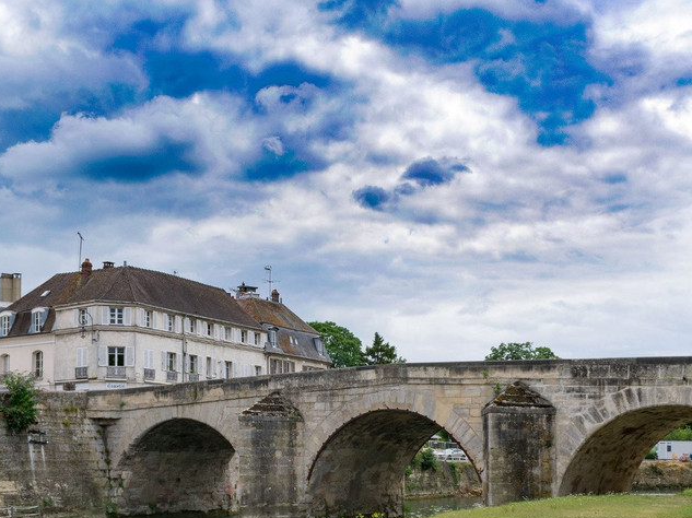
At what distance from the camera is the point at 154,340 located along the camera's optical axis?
45.0 meters

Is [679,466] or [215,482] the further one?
[679,466]

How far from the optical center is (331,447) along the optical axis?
26.7 m

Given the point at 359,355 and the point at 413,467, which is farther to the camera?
the point at 359,355

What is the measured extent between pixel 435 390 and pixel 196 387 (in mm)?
9307

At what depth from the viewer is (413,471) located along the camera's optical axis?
142 ft

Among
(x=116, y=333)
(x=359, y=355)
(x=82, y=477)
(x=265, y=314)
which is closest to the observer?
(x=82, y=477)

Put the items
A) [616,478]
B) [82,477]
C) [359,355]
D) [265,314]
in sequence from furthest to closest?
[359,355], [265,314], [82,477], [616,478]

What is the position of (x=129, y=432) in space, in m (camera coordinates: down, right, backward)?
(5.91, -7.39, -31.91)

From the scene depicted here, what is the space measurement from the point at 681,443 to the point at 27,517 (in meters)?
36.4

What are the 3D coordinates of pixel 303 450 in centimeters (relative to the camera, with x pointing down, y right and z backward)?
(534, -119, -2626)

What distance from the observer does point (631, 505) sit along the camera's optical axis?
58.3ft

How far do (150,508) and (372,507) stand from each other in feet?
29.0

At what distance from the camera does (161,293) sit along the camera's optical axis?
46745mm

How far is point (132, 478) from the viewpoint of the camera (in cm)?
3271

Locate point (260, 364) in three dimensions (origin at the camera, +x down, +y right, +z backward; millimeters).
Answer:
(5877, -4757, -52666)

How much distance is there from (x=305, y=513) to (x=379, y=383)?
4475 millimetres

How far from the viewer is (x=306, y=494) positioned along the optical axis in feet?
86.8

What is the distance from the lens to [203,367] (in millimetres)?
48441

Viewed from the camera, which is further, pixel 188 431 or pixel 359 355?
pixel 359 355

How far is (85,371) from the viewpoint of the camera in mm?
43330

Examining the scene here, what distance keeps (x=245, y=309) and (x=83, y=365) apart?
13245 mm

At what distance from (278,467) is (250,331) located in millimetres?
26859
